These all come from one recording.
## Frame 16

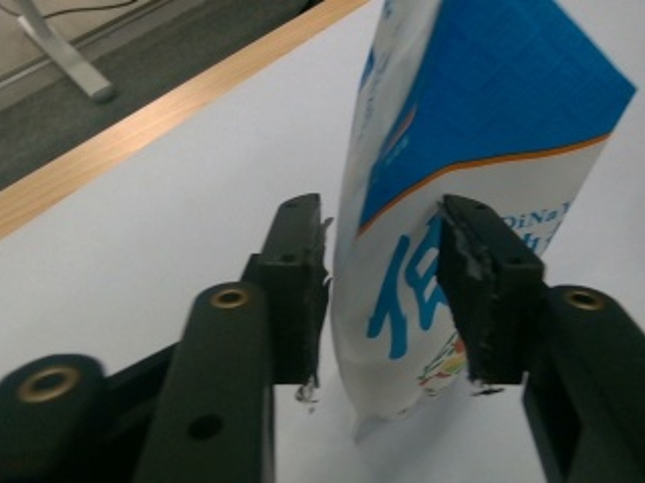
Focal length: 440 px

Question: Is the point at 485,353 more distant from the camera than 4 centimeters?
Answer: Yes.

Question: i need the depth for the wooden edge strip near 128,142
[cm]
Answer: Depth: 31.5 centimeters.

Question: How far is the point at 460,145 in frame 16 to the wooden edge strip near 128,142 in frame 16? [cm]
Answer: Roughly 26.9 centimeters in a straight line.

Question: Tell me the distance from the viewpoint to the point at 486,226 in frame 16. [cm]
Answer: Its depth is about 9.1 centimeters.

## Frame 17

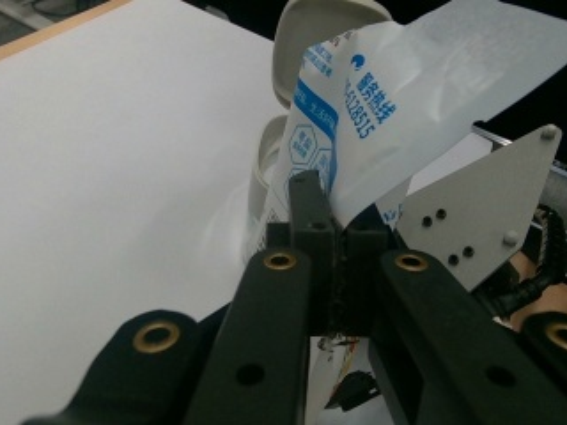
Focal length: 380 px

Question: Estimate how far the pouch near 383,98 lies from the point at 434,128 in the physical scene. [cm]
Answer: Roughly 1.7 centimeters.

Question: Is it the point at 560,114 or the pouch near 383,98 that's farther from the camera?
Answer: The point at 560,114 is more distant.

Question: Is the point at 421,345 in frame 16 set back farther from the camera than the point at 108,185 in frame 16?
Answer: No.

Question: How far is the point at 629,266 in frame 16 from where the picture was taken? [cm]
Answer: The depth is 22.9 centimeters.

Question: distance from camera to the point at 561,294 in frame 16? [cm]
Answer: Its depth is about 7.4 centimeters.

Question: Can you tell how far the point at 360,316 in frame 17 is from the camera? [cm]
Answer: It's about 8.8 centimeters away.

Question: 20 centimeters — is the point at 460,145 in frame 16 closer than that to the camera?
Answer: Yes.

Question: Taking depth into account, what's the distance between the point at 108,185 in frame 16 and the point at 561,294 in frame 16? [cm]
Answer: Just about 26.8 centimeters.

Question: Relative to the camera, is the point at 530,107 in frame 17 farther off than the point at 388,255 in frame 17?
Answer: Yes.

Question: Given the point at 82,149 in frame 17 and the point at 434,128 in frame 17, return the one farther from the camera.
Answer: The point at 82,149 in frame 17.

